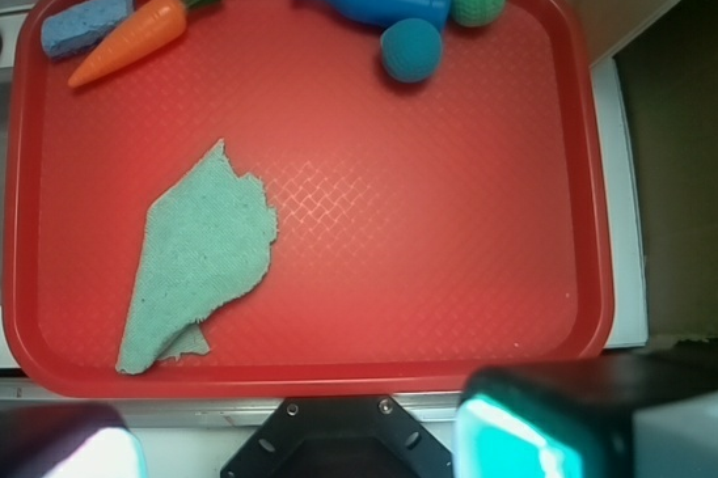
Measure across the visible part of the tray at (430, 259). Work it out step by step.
Physical span: about 41.5 cm
Opposite edges: (7, 186), (601, 171)
Apparent span = sqrt((601 - 7)^2 + (186 - 171)^2) = 594 px
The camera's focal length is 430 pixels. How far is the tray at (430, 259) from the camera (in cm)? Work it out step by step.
Depth = focal length * physical span / apparent span = 430 * 41.5 / 594 = 30.0 cm
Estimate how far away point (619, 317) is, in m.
0.30
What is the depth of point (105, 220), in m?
0.30
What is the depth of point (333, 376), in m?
0.28
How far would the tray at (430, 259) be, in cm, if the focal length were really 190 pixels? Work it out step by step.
Depth = focal length * physical span / apparent span = 190 * 41.5 / 594 = 13.3 cm
